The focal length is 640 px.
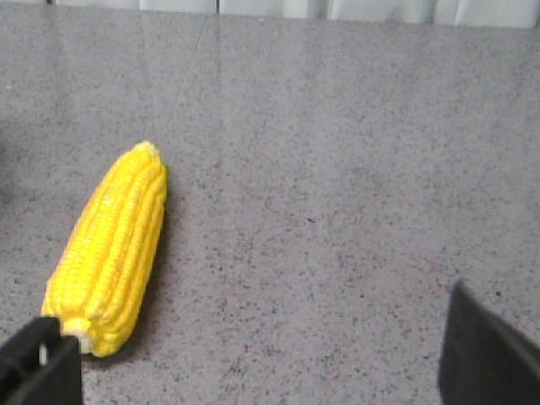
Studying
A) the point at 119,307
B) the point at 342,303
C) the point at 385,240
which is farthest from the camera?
the point at 385,240

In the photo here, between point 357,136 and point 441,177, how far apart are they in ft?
0.257

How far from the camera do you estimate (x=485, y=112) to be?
57.6 centimetres

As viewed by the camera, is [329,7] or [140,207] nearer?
[140,207]

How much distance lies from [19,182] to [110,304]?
0.618 ft

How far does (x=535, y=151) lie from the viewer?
1.736ft

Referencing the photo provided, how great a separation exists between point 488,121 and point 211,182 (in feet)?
0.828

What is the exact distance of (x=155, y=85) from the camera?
1.947 feet

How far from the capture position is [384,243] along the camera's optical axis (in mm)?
434

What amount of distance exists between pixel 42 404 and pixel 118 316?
9.35 inches

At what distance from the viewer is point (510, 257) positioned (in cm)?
42.8

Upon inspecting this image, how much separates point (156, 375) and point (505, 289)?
0.216 meters

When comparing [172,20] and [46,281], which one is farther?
[172,20]

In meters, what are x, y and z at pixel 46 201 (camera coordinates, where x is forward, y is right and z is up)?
(0.455, -0.159, 0.001)

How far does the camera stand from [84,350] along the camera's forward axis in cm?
33.0

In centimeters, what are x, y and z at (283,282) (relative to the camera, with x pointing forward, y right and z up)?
(40.1, 0.8, -4.9)

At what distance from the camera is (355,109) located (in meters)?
0.572

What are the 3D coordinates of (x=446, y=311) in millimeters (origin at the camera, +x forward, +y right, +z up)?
(388, 104, -64)

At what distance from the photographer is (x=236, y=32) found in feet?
2.272

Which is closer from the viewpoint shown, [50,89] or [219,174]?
[219,174]

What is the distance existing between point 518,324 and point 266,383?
6.00 inches

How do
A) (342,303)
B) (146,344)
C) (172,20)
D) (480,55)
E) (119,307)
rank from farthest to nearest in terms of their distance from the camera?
(172,20) → (480,55) → (342,303) → (146,344) → (119,307)

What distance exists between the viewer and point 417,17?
0.724 m
